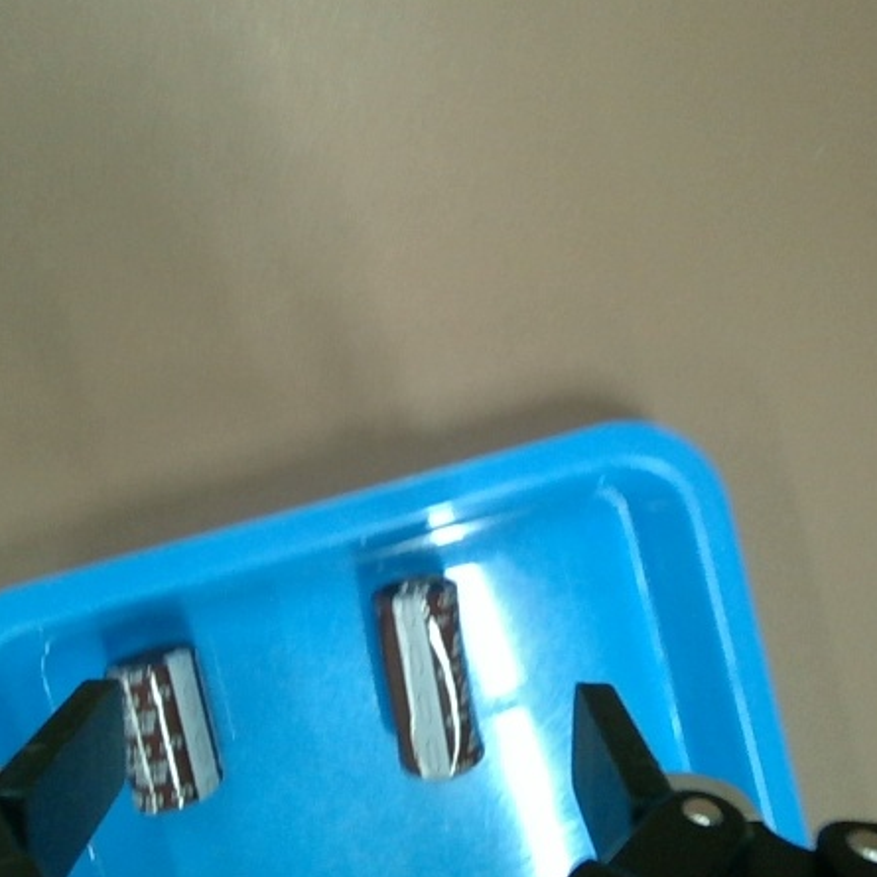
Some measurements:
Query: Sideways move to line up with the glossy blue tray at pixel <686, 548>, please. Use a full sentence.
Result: The left-right offset of the glossy blue tray at pixel <686, 548> with respect to the end effector is 10.8 centimetres right.
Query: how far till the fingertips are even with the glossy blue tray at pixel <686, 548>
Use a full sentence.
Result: To be level with the glossy blue tray at pixel <686, 548>, the gripper must still advance 9.4 centimetres.
